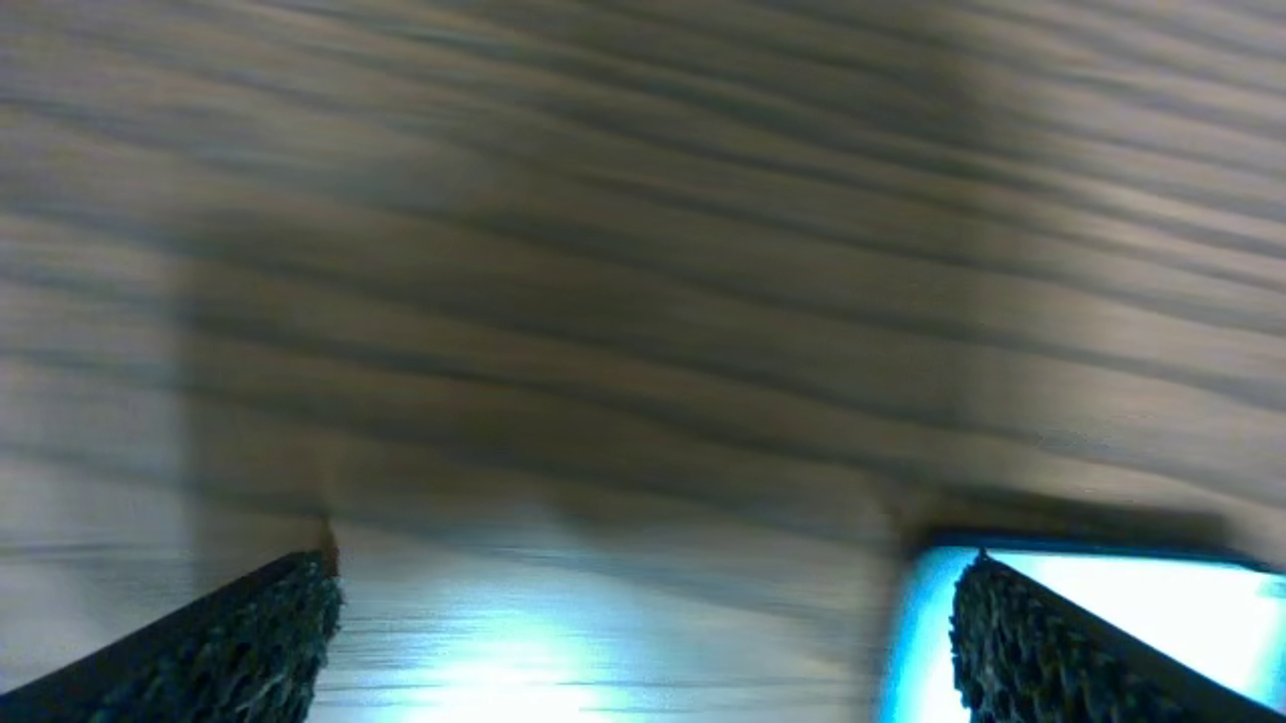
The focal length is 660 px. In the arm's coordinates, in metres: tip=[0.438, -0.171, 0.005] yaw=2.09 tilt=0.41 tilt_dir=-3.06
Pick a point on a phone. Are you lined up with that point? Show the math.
Phone: at (1194, 601)
Going straight down, the gripper lands at: (629, 563)
Error right in the image ≈ 0.100 m
Error up in the image ≈ -0.009 m
Image right, in the arm's axes = (cos(yaw), sin(yaw)) = (cos(2.09), sin(2.09)) = (-0.496, 0.868)
Image up, in the arm's axes = (-sin(yaw), cos(yaw)) = (-0.868, -0.496)
Move = error right × image right + error up × image up = 0.100 × (-0.496, 0.868) + (-0.009) × (-0.868, -0.496) = (-0.042, 0.091) m
Target = tip + move = (0.438, -0.171) + (-0.042, 0.091) = (0.396, -0.080) m
Length of the move = √((-0.042)² + 0.091²) = 0.100 m
Lined up (within 0.02 m)? 0.100 ≥ 0.02, so no
